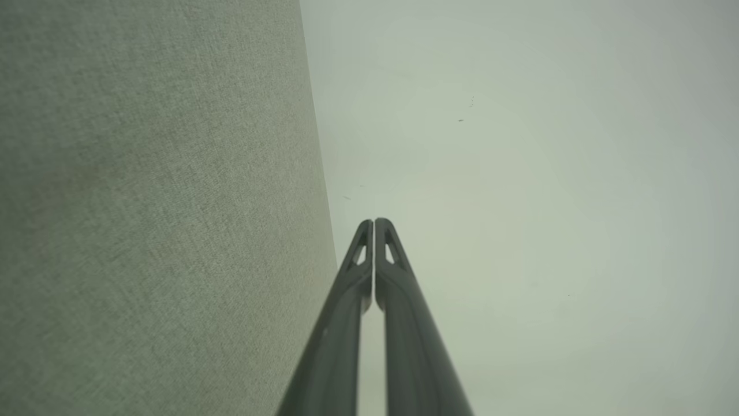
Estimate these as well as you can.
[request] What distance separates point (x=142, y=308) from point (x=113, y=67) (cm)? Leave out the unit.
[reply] 12.3
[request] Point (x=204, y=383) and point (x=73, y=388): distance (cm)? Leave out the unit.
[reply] 8.9
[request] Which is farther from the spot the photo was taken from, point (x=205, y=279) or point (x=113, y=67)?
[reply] point (x=205, y=279)
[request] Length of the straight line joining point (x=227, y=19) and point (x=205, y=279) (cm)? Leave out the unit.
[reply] 20.1
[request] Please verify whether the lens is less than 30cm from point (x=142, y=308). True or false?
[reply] True
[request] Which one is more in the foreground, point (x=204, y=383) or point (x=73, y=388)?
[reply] point (x=73, y=388)
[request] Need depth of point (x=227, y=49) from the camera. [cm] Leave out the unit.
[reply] 21.1
